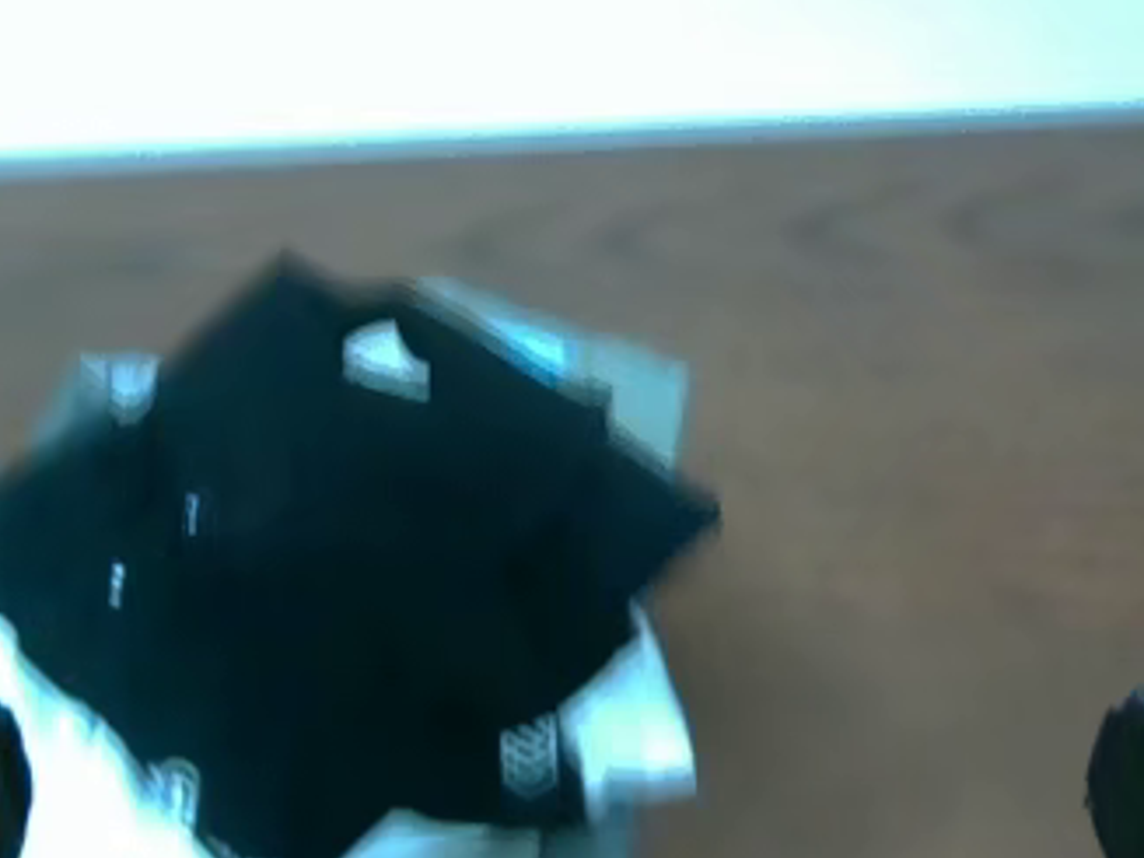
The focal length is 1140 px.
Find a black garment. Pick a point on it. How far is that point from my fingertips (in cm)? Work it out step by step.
Where the fingertips would meet: pixel (554, 750), depth ≈ 9.5 cm
Black garment: pixel (390, 555), depth ≈ 35.7 cm
Forward = object depth - fingertip depth = 35.7 - 9.5 = 26.2 cm
Right of the fingertips ≈ -5.4 cm
Down from the fingertips ≈ 3.1 cm
Straight-line distance = √(forward² + right² + down²) = √(26.2² + (-5.4)² + 3.1²) = 26.9 cm
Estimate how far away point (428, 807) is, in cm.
34.5
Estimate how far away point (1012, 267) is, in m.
0.641
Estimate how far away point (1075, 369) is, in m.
0.592
